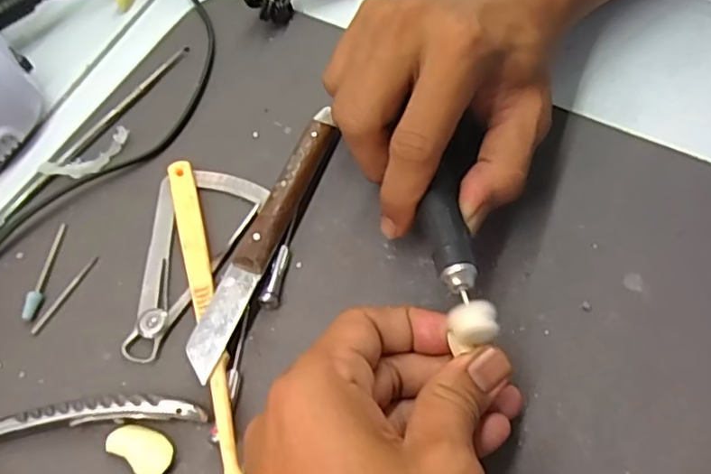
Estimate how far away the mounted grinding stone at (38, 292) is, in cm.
28.3
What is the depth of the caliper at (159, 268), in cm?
28.6
